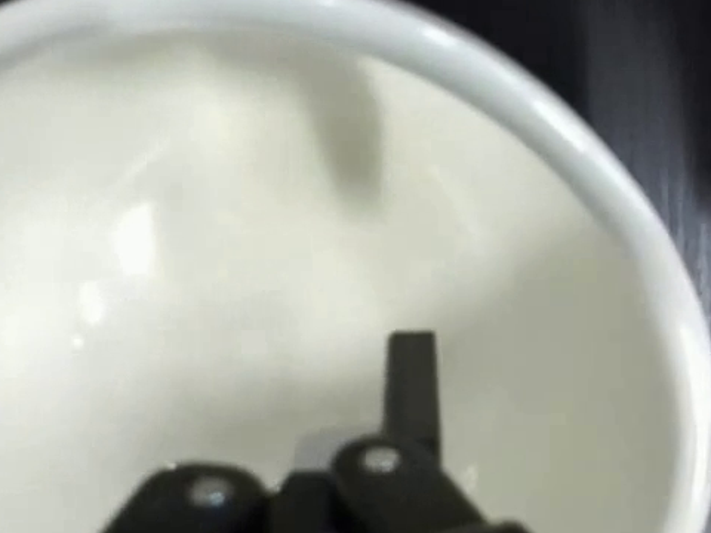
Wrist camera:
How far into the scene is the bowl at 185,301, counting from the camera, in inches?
~7.8 inches
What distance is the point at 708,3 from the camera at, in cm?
~17.4 centimetres
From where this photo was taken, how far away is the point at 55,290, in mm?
~183 millimetres
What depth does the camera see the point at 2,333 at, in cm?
~17.6 centimetres
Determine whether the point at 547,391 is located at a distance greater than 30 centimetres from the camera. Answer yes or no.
no
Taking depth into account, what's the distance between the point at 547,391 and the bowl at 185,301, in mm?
~66 millimetres
